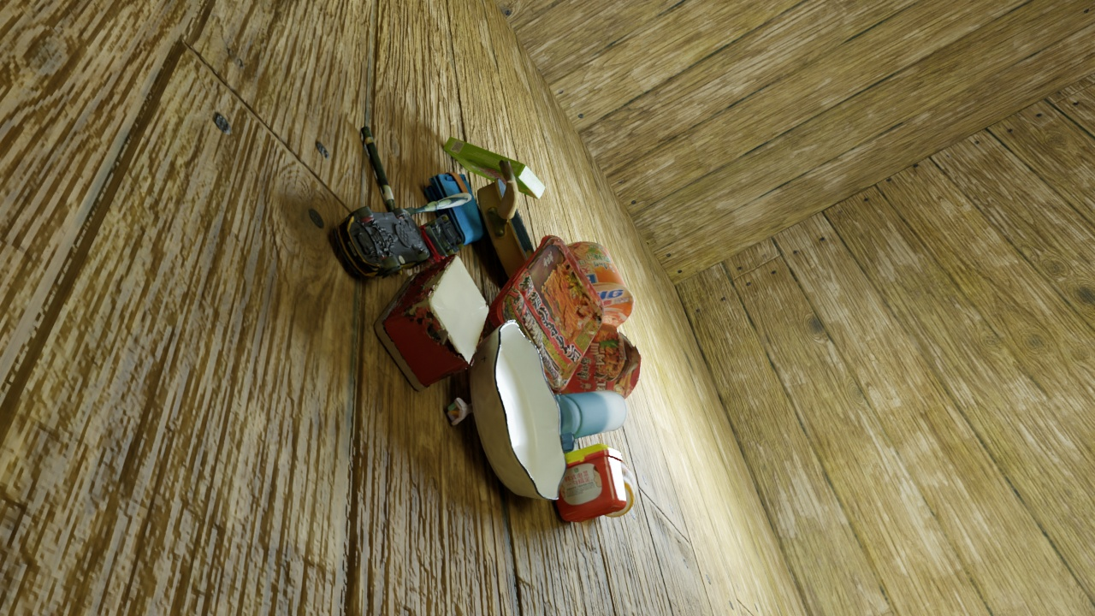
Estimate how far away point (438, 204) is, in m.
1.011
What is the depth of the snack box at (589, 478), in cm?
98.0
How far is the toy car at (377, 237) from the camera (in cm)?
82.4
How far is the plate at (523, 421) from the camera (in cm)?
89.3
